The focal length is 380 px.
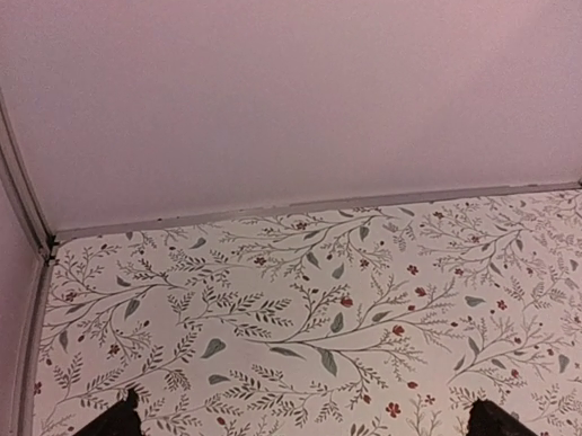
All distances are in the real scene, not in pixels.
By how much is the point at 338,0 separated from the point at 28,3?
370 millimetres

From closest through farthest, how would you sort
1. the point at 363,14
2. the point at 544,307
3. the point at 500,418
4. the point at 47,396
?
1. the point at 500,418
2. the point at 47,396
3. the point at 363,14
4. the point at 544,307

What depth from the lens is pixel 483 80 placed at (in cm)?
54.0

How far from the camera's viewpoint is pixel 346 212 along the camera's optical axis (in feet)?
1.973

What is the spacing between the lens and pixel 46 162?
0.460 metres

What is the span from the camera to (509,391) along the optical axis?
0.378 m

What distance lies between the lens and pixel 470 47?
1.633 feet

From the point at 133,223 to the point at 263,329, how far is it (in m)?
0.262

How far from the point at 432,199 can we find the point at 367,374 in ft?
1.188

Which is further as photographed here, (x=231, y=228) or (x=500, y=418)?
(x=231, y=228)

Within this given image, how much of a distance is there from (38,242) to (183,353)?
0.317 m

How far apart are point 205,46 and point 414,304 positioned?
416 millimetres

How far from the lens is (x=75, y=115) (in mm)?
431

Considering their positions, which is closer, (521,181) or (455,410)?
(455,410)

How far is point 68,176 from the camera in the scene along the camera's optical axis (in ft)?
1.585

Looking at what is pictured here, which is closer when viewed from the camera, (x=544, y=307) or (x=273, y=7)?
(x=273, y=7)

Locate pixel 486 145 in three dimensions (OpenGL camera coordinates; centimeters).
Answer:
(35.8, 13.5, -63.7)

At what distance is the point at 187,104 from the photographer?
468 mm

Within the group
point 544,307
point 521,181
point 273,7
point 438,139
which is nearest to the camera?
point 273,7

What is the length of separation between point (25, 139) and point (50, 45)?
136 mm

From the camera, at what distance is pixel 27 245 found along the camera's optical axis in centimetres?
49.5

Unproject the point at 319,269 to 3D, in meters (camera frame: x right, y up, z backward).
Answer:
(0.038, -0.069, -0.509)

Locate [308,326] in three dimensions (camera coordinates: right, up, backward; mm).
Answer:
(20, -127, -441)
